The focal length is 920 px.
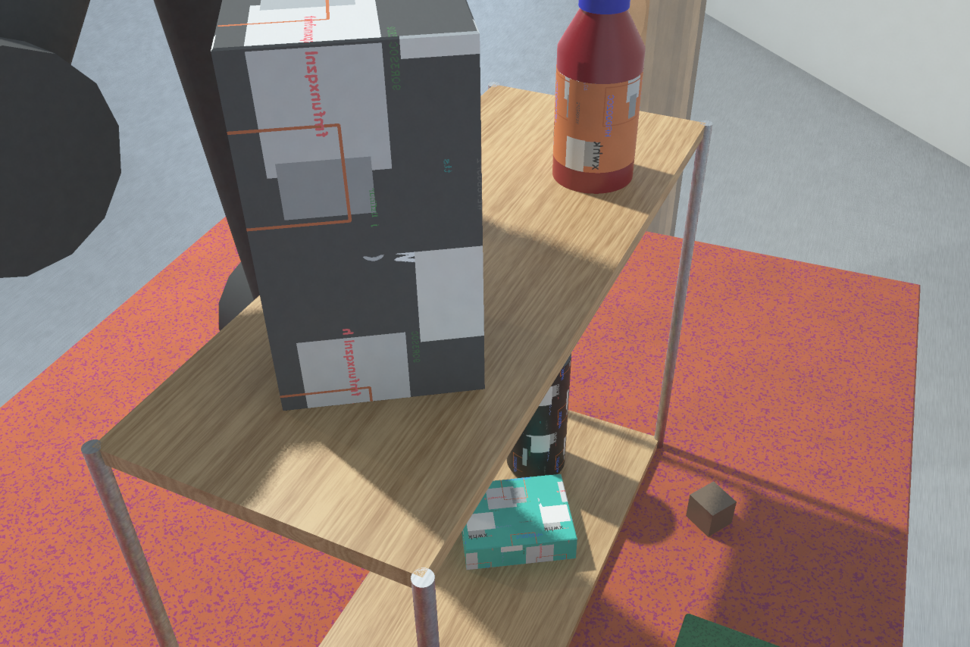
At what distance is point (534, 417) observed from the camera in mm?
766

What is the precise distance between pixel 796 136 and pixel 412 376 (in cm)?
309.8

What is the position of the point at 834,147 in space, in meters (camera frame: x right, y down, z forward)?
(1.205, -0.607, 3.165)

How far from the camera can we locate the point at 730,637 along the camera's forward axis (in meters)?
0.67

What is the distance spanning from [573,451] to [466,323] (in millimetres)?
458

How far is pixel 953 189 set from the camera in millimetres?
2933

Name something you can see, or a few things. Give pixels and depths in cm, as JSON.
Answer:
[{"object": "box", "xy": [360, 191], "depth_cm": 36.5}]

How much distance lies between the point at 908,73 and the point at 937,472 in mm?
1768

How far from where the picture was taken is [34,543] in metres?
0.78

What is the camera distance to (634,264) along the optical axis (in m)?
1.10

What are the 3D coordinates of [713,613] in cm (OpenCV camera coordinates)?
(17.9, 22.8, 72.1)

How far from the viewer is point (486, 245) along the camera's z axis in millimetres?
539

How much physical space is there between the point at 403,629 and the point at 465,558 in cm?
7.6

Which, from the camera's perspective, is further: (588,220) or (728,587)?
(728,587)

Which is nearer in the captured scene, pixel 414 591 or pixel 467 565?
pixel 414 591

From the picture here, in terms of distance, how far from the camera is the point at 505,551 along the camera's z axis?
0.73m

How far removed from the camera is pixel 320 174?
0.36m

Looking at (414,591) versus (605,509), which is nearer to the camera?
(414,591)
